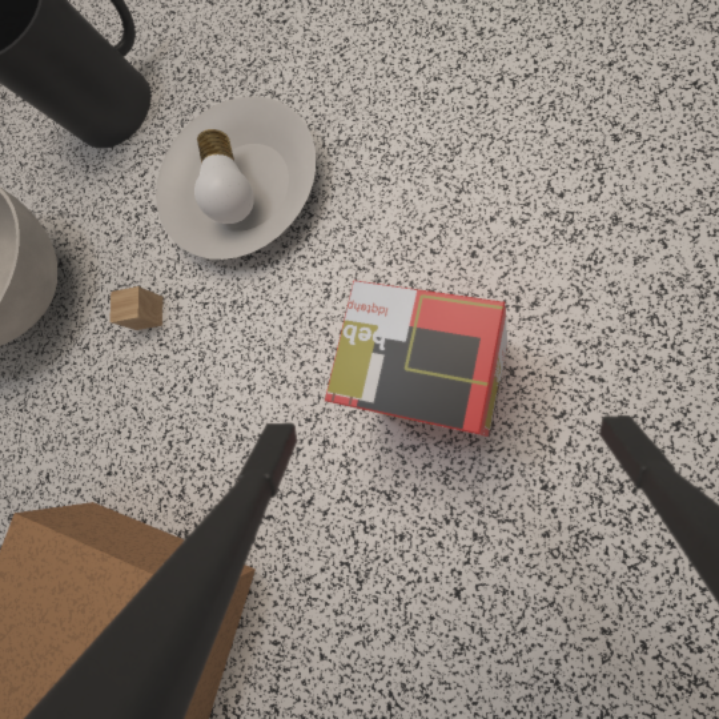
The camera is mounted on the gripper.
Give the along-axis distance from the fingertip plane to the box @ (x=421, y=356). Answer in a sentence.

Moving straight along its axis, the tool tip reaches the level of the box @ (x=421, y=356) after 97 mm.

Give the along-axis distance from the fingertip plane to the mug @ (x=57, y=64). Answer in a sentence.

Moving straight along its axis, the tool tip reaches the level of the mug @ (x=57, y=64) after 307 mm.

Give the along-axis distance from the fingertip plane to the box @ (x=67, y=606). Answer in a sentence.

Moving straight along its axis, the tool tip reaches the level of the box @ (x=67, y=606) after 89 mm.

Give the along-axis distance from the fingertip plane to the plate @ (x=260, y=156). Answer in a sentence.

Moving straight along its axis, the tool tip reaches the level of the plate @ (x=260, y=156) after 315 mm.

